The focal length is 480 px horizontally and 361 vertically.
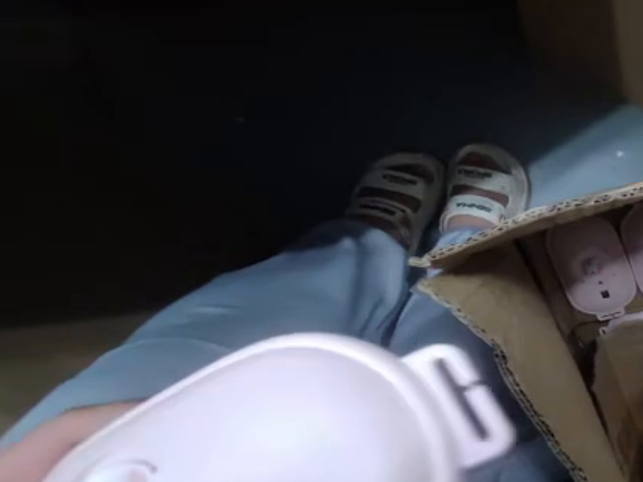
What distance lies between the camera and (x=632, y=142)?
0.60 m

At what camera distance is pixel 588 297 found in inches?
21.58

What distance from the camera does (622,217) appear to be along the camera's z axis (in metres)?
0.53

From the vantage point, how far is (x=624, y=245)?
0.53 meters

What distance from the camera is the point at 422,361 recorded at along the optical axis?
129 millimetres

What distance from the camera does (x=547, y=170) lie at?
2.171 feet

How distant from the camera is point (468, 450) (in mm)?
110

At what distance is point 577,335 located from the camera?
0.62m

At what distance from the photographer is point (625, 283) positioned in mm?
532
